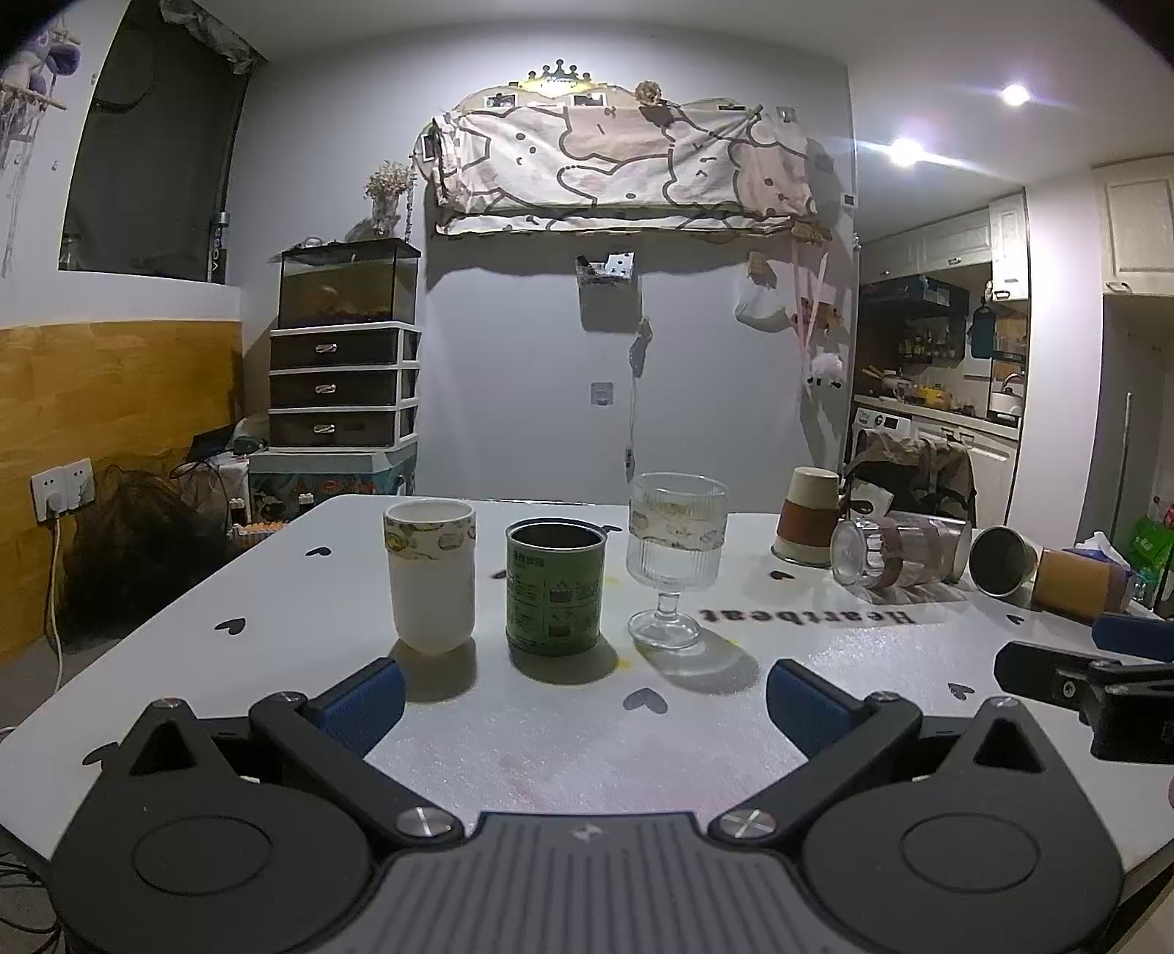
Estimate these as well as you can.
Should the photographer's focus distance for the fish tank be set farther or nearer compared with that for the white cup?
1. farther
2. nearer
1. farther
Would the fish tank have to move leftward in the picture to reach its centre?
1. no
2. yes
1. no
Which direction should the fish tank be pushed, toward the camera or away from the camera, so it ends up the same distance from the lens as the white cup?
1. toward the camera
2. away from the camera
1. toward the camera
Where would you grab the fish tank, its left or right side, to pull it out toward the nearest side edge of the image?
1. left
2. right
1. left
